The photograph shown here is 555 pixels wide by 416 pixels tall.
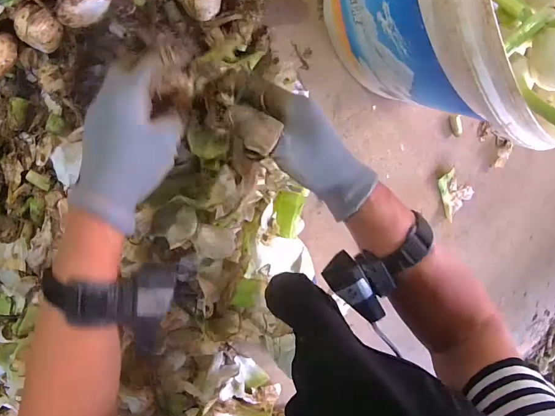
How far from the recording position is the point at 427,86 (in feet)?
1.033

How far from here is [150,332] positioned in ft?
1.196

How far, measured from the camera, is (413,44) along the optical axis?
28.0cm

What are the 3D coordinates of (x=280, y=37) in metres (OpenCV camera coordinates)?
(0.008, -0.194, 0.403)

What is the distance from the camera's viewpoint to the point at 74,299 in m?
0.232

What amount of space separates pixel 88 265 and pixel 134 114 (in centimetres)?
11.5

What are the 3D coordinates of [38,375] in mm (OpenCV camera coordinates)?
(-170, 129, 218)

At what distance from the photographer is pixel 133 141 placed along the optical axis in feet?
0.834

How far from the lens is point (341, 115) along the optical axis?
46.6 cm

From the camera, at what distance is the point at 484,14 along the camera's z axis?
0.607 feet

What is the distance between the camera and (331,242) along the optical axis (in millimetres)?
516

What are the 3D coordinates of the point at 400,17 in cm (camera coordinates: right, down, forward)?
(10.8, -15.5, 27.5)

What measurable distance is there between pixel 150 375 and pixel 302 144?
289 millimetres

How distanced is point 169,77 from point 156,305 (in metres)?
0.181

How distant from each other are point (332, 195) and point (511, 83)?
16.1cm

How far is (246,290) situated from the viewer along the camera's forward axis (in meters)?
0.413
